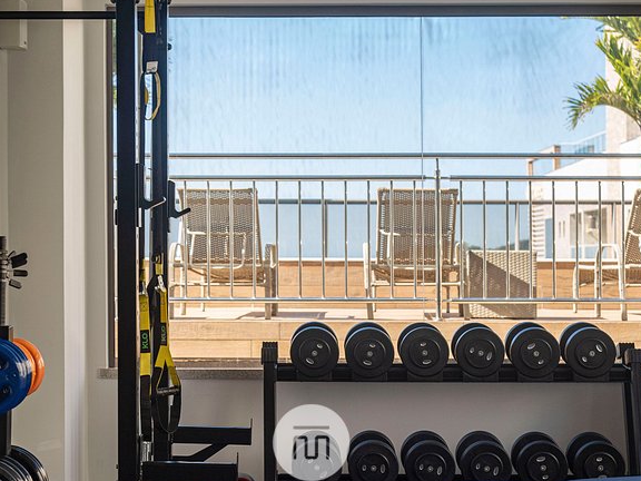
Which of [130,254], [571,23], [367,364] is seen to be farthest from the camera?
[571,23]

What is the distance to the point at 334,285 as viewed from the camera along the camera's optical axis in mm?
4760

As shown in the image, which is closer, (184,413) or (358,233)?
(184,413)

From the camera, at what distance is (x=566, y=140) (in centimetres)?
445

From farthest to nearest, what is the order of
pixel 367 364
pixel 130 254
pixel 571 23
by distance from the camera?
pixel 571 23, pixel 367 364, pixel 130 254

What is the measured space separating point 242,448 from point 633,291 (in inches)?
101

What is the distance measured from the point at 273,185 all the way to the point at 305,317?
79 cm

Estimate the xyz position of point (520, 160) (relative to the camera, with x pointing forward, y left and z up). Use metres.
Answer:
(4.55, -1.18, 0.47)

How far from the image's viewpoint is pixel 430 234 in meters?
4.47

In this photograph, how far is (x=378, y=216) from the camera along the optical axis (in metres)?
4.47

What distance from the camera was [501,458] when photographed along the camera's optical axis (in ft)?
10.4

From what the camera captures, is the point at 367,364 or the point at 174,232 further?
the point at 174,232

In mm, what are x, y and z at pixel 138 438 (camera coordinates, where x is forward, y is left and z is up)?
(2444, 585, -636)

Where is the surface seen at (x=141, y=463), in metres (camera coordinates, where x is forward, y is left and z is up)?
(2.56, 0.60, -0.75)

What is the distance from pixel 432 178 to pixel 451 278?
69cm

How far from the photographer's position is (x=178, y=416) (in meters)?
2.82

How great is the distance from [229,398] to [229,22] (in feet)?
6.33

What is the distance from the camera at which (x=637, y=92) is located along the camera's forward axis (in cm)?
415

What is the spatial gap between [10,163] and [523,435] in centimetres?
252

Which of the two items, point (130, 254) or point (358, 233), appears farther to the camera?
point (358, 233)

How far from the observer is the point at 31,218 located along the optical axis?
326cm

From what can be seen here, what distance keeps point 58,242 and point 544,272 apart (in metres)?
2.86

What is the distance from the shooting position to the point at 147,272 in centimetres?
416
